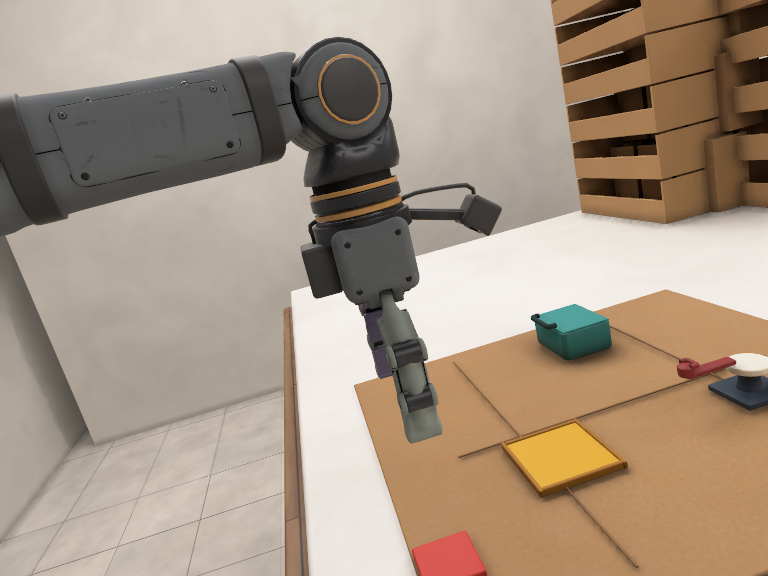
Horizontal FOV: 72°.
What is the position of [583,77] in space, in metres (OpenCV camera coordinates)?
(0.642, -0.677, 1.714)

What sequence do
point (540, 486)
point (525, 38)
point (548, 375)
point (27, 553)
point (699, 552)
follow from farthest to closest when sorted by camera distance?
point (525, 38)
point (27, 553)
point (548, 375)
point (540, 486)
point (699, 552)

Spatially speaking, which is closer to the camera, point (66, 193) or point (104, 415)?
point (66, 193)

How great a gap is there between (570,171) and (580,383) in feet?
8.177

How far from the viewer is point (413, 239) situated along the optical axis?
288.6cm

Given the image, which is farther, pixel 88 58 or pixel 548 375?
pixel 88 58

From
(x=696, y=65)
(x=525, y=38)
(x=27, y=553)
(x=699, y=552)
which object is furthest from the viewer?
(x=525, y=38)

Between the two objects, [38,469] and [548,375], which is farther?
[38,469]

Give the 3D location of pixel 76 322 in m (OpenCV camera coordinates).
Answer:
(-1.535, 0.172, 2.659)

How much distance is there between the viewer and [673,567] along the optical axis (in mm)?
424

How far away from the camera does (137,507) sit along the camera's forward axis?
6.998ft

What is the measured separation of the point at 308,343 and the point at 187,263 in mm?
1736

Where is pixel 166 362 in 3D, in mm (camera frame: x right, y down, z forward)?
(-1136, 389, 2781)

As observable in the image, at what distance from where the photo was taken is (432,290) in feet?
4.454

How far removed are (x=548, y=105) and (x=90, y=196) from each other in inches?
115.47

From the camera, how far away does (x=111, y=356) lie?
8.937ft

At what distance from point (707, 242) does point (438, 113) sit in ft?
5.982

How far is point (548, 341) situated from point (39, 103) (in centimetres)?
73.4

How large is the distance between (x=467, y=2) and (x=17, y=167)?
2.843 m

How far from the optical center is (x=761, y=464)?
1.663 ft

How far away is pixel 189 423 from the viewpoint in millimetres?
2798

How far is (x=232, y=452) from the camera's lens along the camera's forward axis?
7.812 feet

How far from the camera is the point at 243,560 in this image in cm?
168.4
